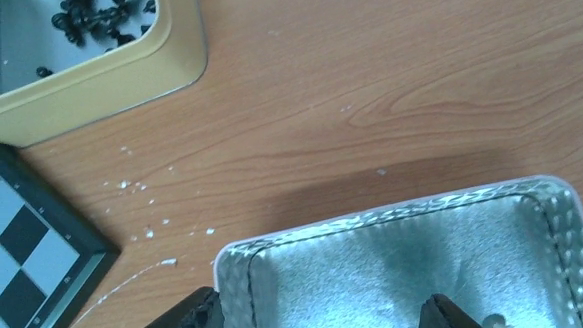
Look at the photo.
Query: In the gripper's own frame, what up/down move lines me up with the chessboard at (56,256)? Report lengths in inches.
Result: Down by 3.7in
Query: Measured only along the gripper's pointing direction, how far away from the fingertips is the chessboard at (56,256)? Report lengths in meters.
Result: 0.129m
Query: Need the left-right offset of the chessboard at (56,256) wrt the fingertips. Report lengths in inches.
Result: Left by 7.0in
